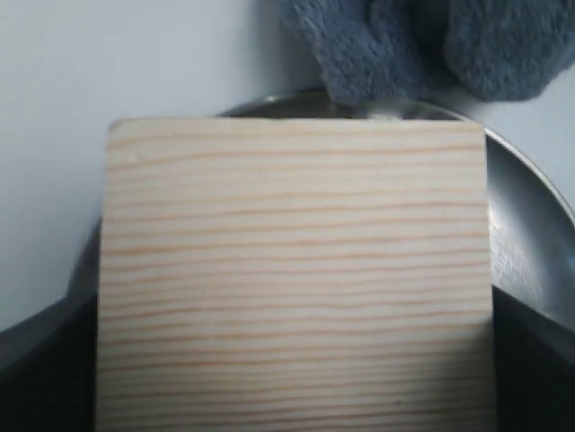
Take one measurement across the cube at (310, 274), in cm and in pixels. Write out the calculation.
Real size ≈ 7.0 cm
Opposite edges: (100, 274), (489, 274)
Size in pixels = 489 - 100 = 389 px
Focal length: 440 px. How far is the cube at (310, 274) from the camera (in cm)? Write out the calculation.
Depth = focal length * real size / size in pixels = 440 * 7.0 / 389 = 7.9 cm
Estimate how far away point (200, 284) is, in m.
0.08
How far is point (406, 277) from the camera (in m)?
0.08
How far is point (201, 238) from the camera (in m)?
0.08
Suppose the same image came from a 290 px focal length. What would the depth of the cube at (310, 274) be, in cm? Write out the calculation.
Depth = focal length * real size / size in pixels = 290 * 7.0 / 389 = 5.2 cm
